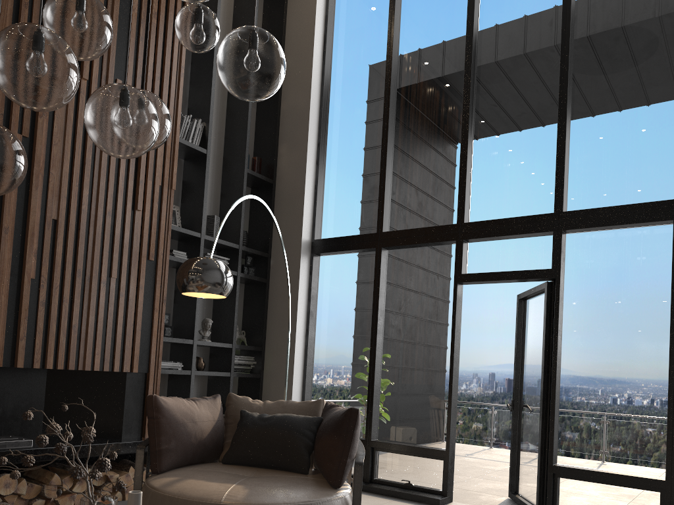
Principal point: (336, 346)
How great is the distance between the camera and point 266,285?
6.27 meters

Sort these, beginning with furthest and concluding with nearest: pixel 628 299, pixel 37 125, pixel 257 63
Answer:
pixel 628 299 > pixel 37 125 > pixel 257 63

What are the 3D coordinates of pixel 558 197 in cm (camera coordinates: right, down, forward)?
(182, -122, 472)

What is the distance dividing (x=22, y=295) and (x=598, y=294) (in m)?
4.31

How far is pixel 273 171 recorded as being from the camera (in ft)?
20.8

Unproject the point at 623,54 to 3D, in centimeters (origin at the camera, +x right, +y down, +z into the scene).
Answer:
(229, -233, 461)

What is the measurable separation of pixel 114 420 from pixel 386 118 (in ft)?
12.6

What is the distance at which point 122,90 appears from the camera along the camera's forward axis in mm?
1852

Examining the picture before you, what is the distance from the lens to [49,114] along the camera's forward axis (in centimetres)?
416

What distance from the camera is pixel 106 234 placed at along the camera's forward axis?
14.8 feet

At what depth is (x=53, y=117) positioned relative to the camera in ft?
13.7

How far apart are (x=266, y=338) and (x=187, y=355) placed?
1.03 metres

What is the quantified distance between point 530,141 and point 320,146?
2274 millimetres

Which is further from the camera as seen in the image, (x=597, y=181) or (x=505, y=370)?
(x=505, y=370)

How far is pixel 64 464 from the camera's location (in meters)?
4.34

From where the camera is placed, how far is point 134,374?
4.80 metres

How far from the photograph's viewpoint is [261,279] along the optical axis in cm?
621

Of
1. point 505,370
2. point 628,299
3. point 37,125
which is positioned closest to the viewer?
point 37,125

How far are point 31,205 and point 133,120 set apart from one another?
2643 mm

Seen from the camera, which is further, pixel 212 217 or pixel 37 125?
pixel 212 217

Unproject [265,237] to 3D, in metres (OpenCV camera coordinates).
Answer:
(-0.78, -1.20, 6.33)

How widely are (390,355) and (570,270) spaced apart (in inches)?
71.6

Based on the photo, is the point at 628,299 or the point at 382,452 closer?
the point at 628,299
